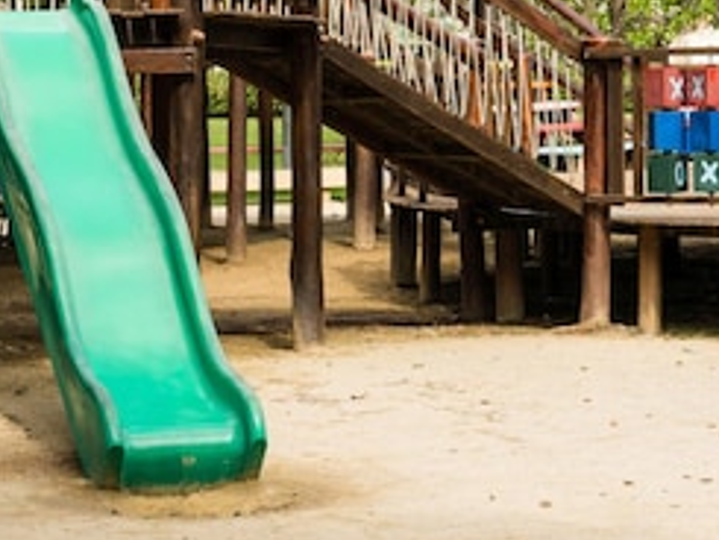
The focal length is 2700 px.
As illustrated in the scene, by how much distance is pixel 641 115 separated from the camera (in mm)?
16711

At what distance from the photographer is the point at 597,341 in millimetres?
16263

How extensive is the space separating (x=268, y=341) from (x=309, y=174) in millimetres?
1083

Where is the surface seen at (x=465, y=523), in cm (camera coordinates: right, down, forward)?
(40, 95, 1013)

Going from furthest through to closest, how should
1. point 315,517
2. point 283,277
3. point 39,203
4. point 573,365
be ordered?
point 283,277, point 573,365, point 39,203, point 315,517

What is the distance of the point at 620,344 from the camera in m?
16.1

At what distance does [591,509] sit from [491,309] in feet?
26.2

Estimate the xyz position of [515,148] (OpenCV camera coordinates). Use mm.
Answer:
(974, -763, 16905)

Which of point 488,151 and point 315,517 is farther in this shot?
point 488,151

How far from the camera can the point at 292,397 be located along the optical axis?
13.7 meters

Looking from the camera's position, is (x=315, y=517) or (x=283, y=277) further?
(x=283, y=277)

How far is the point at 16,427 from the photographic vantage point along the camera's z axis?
12.8 metres

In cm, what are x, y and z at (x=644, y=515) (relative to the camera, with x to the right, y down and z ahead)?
(108, 93, 1031)

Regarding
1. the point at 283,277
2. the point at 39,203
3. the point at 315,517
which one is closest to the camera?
the point at 315,517

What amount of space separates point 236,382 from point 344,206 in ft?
61.4

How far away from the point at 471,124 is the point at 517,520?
6.56 meters

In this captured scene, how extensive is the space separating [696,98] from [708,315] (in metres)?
2.05

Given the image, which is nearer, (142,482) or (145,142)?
(142,482)

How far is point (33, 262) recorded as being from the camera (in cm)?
1246

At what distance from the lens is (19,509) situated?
34.8 ft

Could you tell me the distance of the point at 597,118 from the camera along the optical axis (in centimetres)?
1693

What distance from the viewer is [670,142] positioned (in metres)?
16.7

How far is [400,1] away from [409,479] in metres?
5.90
